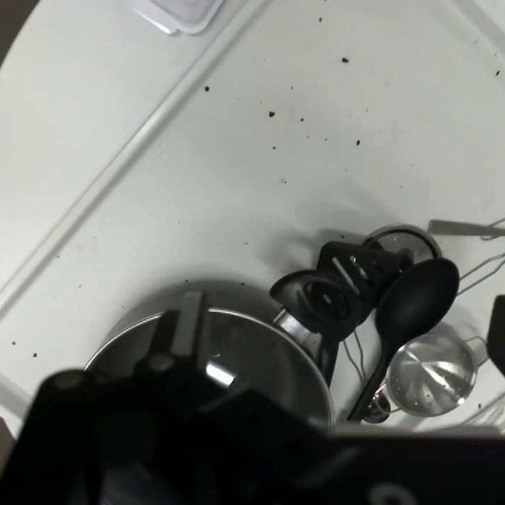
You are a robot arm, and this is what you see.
Input: Give me the width of the small metal bowl, please. Measure in cm.
Output: 8.9 centimeters
Input: Could you work out the distance between the black spoon at x=418, y=298 and the small metal bowl at x=432, y=375? Measure in cm.
Output: 9.7 centimeters
Input: What's the depth of the black spoon in this frame? Measure in cm.
Output: 51.5 centimeters
